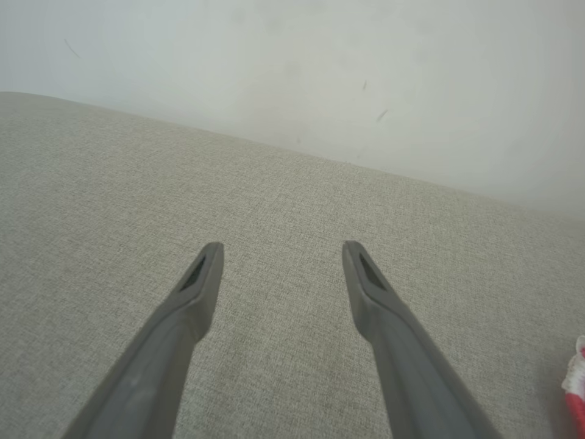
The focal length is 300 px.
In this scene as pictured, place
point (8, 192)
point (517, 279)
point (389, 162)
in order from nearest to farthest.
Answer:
point (517, 279), point (8, 192), point (389, 162)

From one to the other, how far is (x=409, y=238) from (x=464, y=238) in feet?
0.154

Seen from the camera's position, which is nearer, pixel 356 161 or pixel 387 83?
pixel 387 83

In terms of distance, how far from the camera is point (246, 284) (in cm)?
18.3

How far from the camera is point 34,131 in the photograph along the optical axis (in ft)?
1.000

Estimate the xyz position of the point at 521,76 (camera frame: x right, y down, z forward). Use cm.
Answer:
(25.8, -16.1, 32.7)

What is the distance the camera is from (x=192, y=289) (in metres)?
0.084

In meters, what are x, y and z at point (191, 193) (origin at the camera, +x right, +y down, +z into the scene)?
(-0.083, -0.021, 0.242)

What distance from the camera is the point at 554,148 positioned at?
1.185 feet

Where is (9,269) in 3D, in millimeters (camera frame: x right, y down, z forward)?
(-176, 31, 178)

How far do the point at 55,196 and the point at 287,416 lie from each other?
0.758ft

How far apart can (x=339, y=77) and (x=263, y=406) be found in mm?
384

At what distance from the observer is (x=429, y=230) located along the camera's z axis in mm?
235

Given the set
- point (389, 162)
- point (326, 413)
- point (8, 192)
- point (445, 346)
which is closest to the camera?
point (326, 413)

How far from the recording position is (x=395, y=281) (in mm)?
194

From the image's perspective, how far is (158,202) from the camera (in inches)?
9.04

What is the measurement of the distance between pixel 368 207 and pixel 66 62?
61.8 centimetres

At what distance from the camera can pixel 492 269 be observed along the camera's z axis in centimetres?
21.0

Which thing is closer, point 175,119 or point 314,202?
point 314,202

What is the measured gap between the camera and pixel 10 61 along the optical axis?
22.60 inches

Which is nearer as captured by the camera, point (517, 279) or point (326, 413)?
point (326, 413)

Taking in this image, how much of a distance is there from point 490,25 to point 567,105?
130 millimetres

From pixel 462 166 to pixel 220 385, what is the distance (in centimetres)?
41.5
